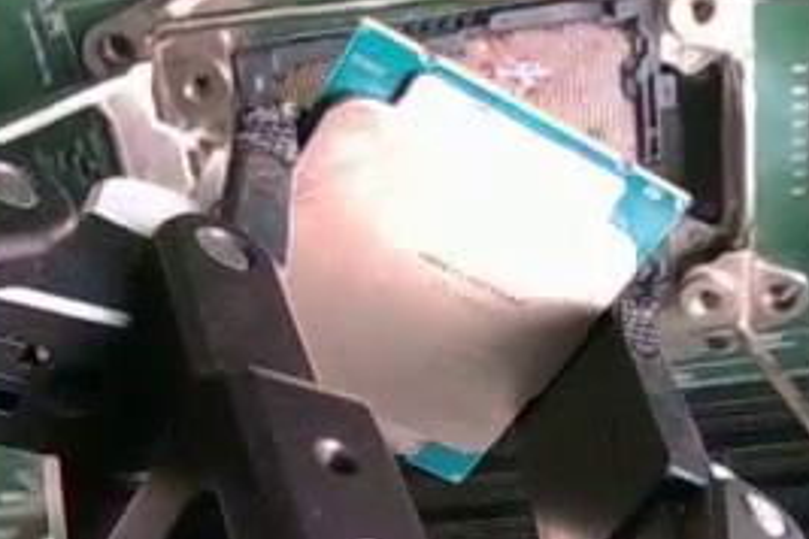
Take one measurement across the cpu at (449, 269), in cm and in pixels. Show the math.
Real size ≈ 4.1 cm
Edges: (296, 179), (578, 345)
Apparent size = √((578 - 296)² + (345 - 179)²) = 327 px
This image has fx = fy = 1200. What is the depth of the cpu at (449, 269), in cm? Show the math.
Distance from the camera = focal length × real size / apparent size = 1200 × 4.1 / 327 = 15.0 cm
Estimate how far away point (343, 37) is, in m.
0.168
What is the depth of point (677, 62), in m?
0.167
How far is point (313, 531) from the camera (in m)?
0.077
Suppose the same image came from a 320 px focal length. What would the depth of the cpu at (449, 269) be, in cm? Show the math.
Distance from the camera = focal length × real size / apparent size = 320 × 4.1 / 327 = 4.0 cm
